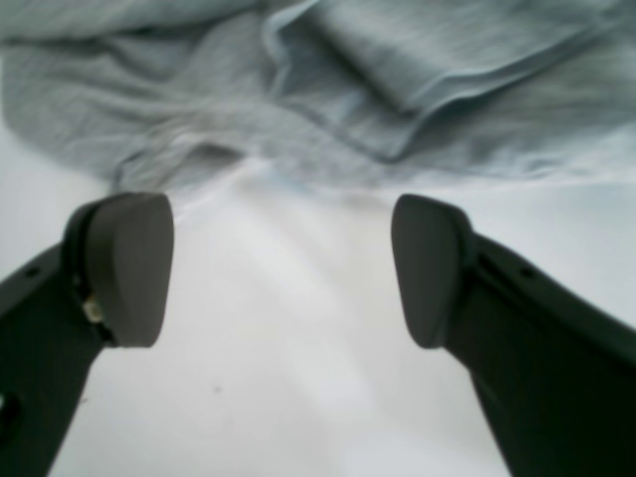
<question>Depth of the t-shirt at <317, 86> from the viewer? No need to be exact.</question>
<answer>Its depth is about 15 centimeters.</answer>
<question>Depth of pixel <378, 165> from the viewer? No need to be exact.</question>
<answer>Its depth is about 13 centimeters.</answer>
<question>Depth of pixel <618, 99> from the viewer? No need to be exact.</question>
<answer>Its depth is about 11 centimeters.</answer>
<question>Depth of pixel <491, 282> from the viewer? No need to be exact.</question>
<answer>Its depth is about 7 centimeters.</answer>
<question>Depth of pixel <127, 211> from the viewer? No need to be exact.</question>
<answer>Its depth is about 7 centimeters.</answer>
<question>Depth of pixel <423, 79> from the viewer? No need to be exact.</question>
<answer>Its depth is about 12 centimeters.</answer>
